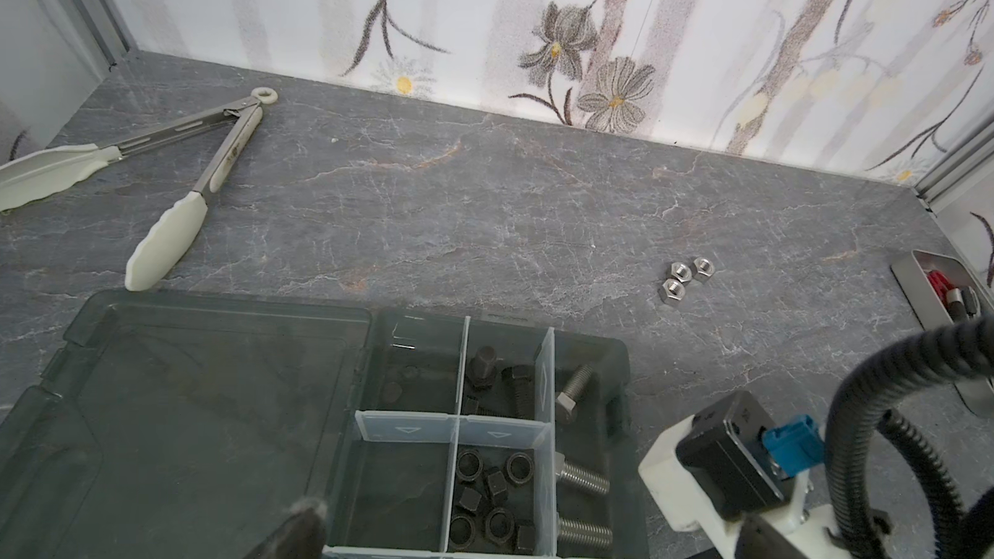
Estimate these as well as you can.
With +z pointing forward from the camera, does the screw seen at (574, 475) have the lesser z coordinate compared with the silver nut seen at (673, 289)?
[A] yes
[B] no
[A]
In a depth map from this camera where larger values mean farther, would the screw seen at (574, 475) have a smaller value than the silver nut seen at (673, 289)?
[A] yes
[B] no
[A]
